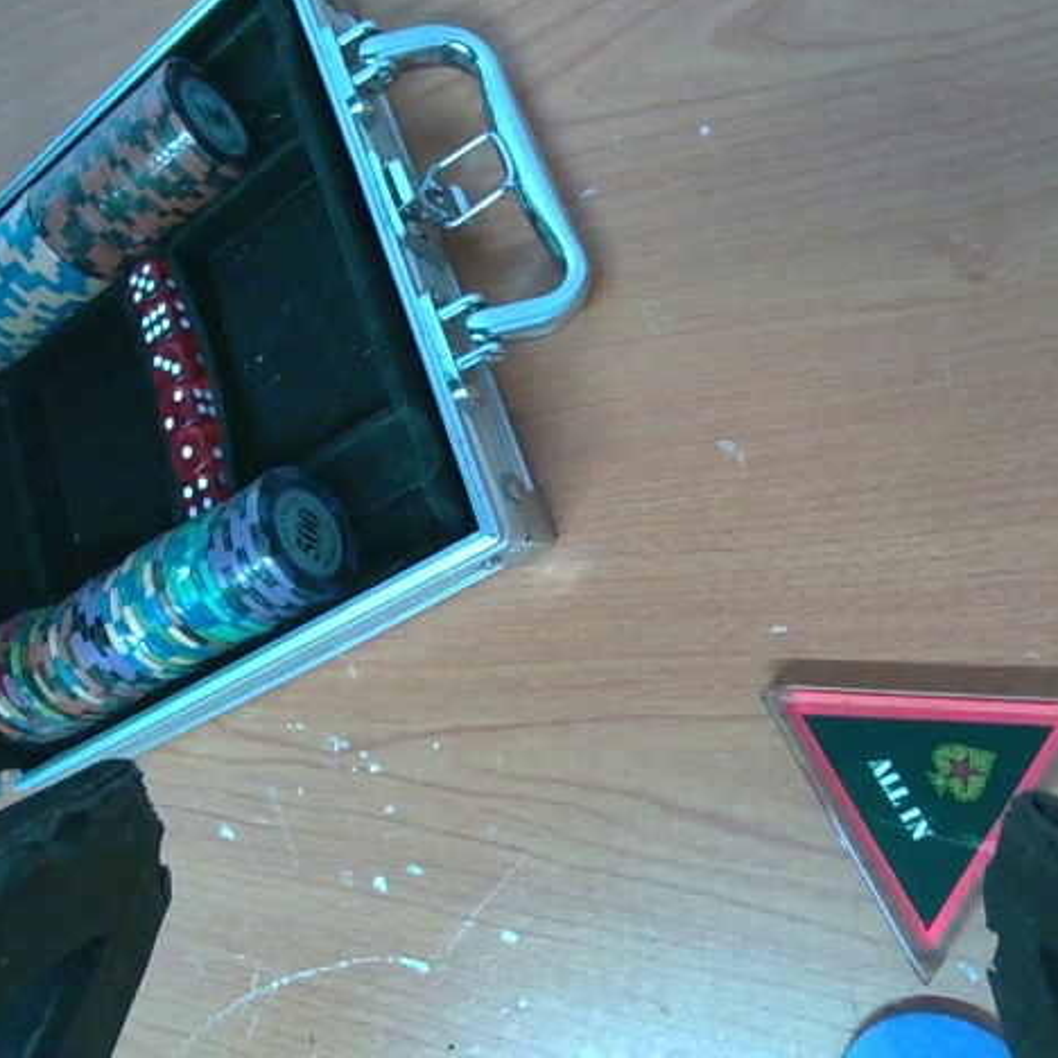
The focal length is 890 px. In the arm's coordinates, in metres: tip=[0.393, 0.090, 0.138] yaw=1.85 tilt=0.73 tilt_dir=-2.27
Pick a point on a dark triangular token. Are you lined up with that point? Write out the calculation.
Dark triangular token: at (914, 774)
Spot straight below the gripper: (824, 701)
Error right in the picture ≈ 0.019 m
Error up in the picture ≈ -0.016 m
Picture right, in the arm's axes = (cos(yaw), sin(yaw)) = (cos(1.85), sin(1.85)) = (-0.276, 0.961)
Picture up, in the arm's axes = (-sin(yaw), cos(yaw)) = (-0.961, -0.276)
Move = error right × picture right + error up × picture up = 0.019 × (-0.276, 0.961) + (-0.016) × (-0.961, -0.276) = (0.010, 0.023) m
Goal = tip + move = (0.393, 0.090) + (0.010, 0.023) = (0.403, 0.113) m
Distance to move = √(0.010² + 0.023²) = 0.025 m
Lined up (within 0.02 m)? 0.025 ≥ 0.02, so no
